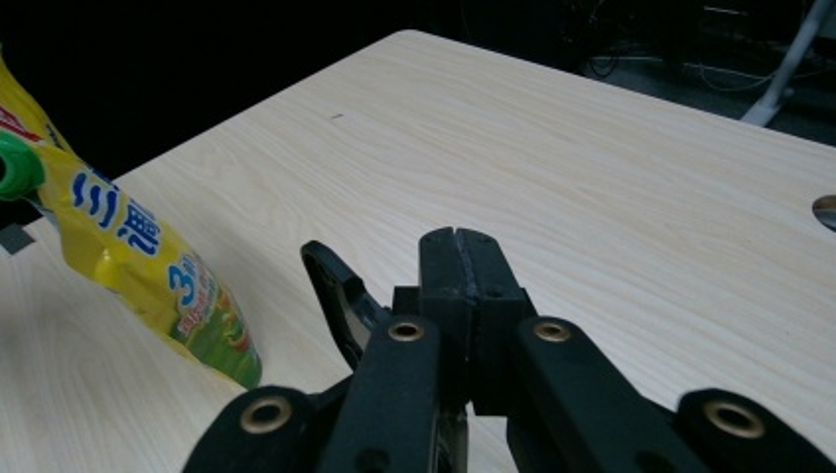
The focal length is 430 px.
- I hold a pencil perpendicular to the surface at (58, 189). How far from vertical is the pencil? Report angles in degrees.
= 77
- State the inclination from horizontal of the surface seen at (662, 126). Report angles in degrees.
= 0
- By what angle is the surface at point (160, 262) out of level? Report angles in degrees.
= 74
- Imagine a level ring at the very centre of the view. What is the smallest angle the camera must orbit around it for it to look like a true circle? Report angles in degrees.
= 43
